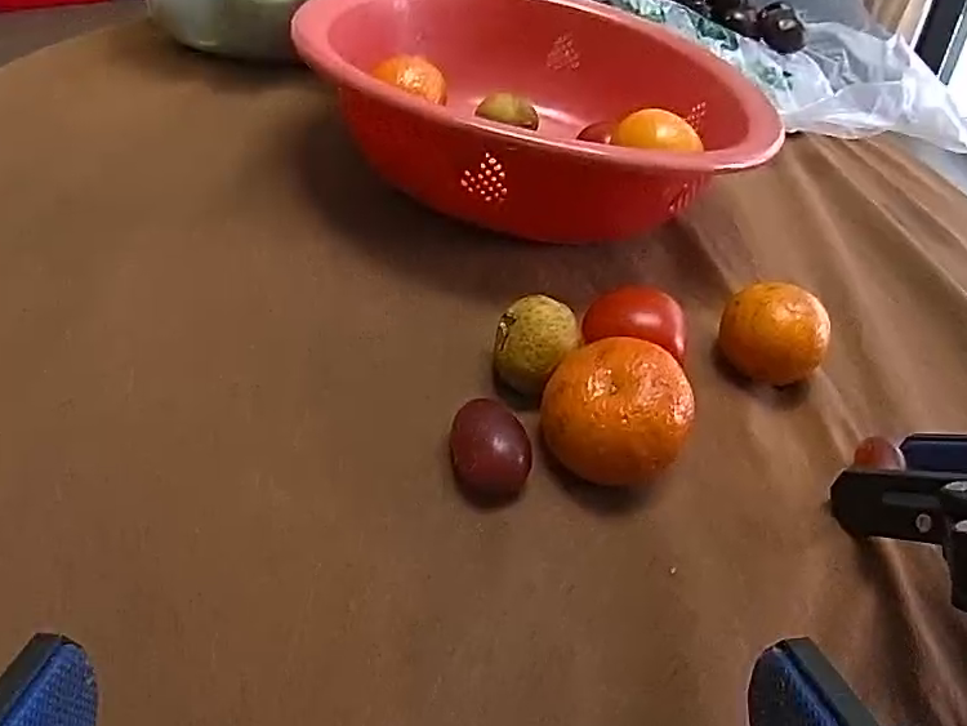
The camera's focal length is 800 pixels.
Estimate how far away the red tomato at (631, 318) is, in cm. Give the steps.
True span ≈ 2.9 cm
Edges: (588, 309), (685, 329)
Span in the image = √((685 − 588)² + (329 − 309)²) = 99 px
Depth = focal length × true span ÷ span in the image = 800 × 2.9 ÷ 99 = 23.4 cm
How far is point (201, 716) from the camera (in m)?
0.149
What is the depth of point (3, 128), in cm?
30.9
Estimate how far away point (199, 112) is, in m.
0.332
